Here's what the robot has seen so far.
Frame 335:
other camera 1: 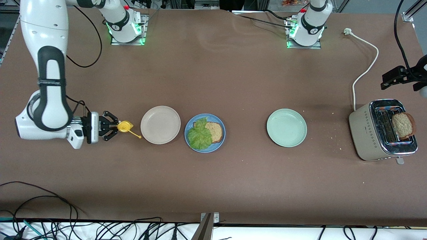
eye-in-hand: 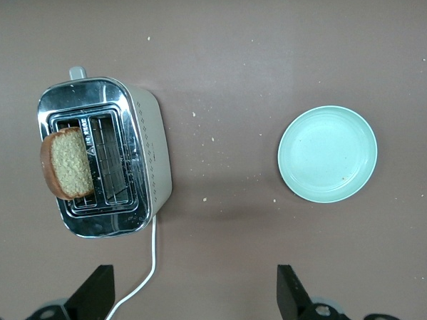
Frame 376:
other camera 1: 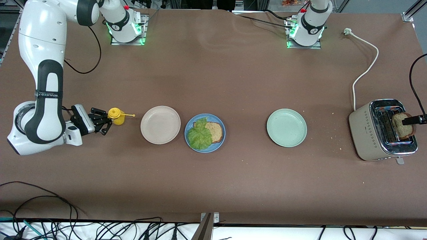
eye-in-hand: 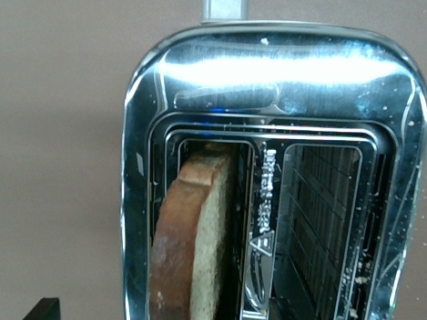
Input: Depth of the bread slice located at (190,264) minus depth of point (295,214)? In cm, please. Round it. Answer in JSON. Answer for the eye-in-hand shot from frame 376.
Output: {"estimate_cm": -15}
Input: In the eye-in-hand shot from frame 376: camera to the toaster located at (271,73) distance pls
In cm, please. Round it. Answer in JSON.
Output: {"estimate_cm": 17}
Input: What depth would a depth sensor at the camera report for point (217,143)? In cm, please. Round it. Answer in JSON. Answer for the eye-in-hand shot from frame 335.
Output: {"estimate_cm": 59}
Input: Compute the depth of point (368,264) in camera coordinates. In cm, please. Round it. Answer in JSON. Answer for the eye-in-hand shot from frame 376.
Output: {"estimate_cm": 19}
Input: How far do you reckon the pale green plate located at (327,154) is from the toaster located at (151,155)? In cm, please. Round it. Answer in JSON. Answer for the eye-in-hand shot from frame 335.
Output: {"estimate_cm": 36}
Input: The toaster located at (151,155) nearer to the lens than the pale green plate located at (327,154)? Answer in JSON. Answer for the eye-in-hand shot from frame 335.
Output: {"estimate": true}
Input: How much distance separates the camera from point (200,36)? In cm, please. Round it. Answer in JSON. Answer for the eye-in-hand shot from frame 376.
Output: {"estimate_cm": 17}
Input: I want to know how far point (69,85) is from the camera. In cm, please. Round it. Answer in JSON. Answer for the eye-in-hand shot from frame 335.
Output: {"estimate_cm": 40}
